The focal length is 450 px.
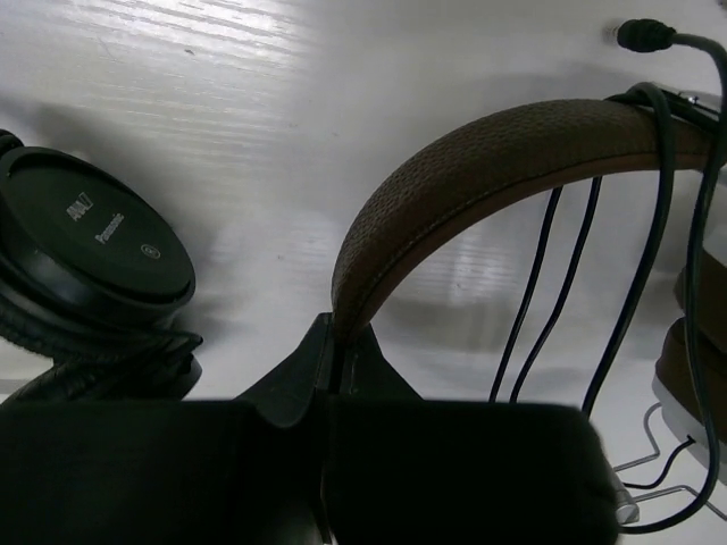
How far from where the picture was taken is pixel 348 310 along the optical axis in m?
0.11

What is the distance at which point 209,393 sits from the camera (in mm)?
222

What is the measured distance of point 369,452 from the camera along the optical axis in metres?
0.03

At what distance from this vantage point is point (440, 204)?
0.325 ft

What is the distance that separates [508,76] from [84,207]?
0.15m

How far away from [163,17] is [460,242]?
0.13 meters

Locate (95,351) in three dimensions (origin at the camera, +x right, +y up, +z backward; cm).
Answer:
(-7.9, -2.2, -13.0)

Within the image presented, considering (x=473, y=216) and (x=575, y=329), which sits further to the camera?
(x=575, y=329)

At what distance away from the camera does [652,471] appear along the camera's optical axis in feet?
0.91

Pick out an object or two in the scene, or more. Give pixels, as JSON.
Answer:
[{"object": "thin black cable", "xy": [653, 228]}]

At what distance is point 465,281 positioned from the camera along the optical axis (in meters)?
0.20

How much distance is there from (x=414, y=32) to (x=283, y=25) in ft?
0.14

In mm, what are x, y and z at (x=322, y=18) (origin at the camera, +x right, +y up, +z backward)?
(-13, 84, -144)

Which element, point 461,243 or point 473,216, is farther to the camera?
point 461,243

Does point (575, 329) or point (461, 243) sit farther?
point (575, 329)

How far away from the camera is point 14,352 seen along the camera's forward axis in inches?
7.85

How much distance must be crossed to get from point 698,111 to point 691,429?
12.2 centimetres

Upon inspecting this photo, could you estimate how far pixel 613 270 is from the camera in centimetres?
20.0
